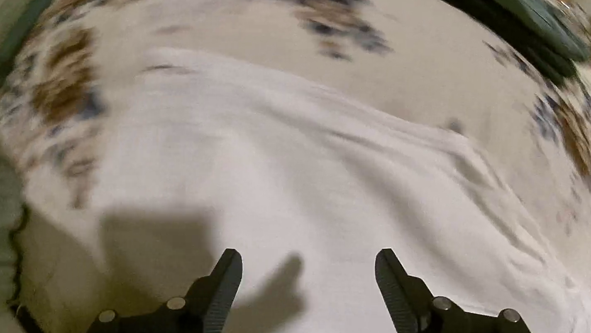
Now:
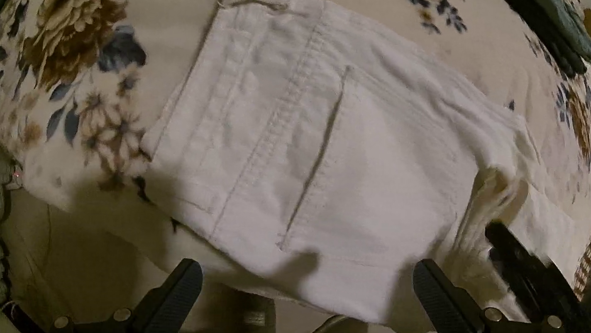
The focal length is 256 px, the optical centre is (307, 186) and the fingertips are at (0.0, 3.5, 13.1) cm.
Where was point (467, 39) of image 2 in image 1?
[390, 61]
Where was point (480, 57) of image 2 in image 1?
[407, 79]
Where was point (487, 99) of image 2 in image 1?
[401, 122]
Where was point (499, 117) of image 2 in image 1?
[421, 139]
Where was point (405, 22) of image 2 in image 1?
[307, 57]
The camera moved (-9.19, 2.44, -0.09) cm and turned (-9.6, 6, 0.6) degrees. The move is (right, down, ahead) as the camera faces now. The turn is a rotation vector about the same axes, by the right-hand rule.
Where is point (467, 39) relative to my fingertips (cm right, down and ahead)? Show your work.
Match in image 1: (390, 61)
Lens distortion: too large to triangulate
Depth by eye ≈ 19.9 cm
Right of the camera ≈ 17.0 cm
Down from the camera ≈ -15.6 cm
Offset = (right, down, depth) − fingertips = (17.0, -15.6, 19.9) − (0.0, 3.5, 13.1) = (17.0, -19.1, 6.8) cm
Would the fingertips close on that exact spot? no
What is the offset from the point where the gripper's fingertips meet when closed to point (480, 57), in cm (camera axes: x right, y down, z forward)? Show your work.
Match in image 1: (407, 79)
Lens distortion: too large to triangulate
Depth by eye ≈ 20.3 cm
Right of the camera ≈ 18.6 cm
Down from the camera ≈ -13.8 cm
Offset = (right, down, depth) − fingertips = (18.6, -13.8, 20.3) − (0.0, 3.5, 13.1) = (18.6, -17.3, 7.2) cm
Would the fingertips close on that exact spot? no
